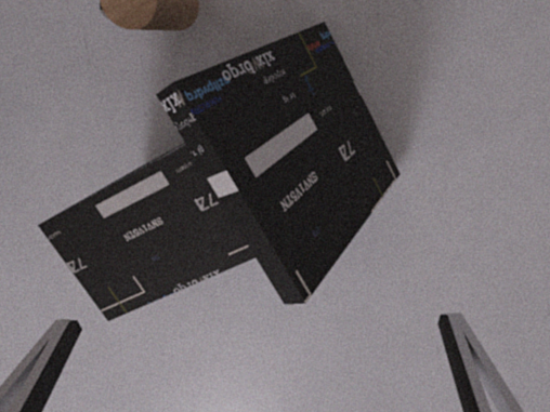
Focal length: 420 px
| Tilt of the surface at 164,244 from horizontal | 0° |
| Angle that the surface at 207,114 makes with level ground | 64° |
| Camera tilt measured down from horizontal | 64° |
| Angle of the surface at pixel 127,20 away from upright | 90° |
